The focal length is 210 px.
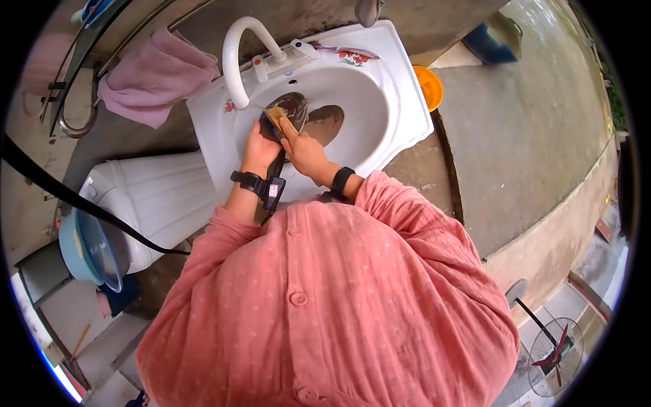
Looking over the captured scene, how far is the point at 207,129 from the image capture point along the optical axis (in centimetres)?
50.8

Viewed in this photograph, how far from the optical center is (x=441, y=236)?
247 mm

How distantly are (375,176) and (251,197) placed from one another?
23.4 centimetres

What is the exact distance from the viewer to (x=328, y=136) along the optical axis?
22.72 inches

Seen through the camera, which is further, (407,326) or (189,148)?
(189,148)

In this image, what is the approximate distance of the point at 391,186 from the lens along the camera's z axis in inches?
13.39

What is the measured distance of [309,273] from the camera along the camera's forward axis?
0.195 meters

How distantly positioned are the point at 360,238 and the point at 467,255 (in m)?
0.154

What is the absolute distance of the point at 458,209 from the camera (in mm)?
1164

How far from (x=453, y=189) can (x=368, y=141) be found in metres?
0.963

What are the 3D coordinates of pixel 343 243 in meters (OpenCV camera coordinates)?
(0.028, 0.056, 0.216)

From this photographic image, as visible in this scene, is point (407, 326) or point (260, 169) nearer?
point (407, 326)

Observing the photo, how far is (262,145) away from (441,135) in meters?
1.109

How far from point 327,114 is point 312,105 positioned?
5.3 centimetres

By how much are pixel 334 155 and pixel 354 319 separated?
0.483m

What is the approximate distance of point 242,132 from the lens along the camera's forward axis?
507mm

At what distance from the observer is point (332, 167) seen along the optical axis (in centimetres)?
39.7

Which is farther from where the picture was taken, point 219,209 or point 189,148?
point 189,148

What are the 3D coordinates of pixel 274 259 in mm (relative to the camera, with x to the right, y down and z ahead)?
(-45, 74, 211)

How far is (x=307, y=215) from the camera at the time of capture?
0.923 feet

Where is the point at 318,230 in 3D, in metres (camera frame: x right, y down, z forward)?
(0.002, 0.049, 0.252)

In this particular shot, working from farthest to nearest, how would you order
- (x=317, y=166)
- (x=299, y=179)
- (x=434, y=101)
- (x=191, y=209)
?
(x=434, y=101), (x=191, y=209), (x=299, y=179), (x=317, y=166)

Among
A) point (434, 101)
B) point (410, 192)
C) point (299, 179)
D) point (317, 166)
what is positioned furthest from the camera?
point (434, 101)
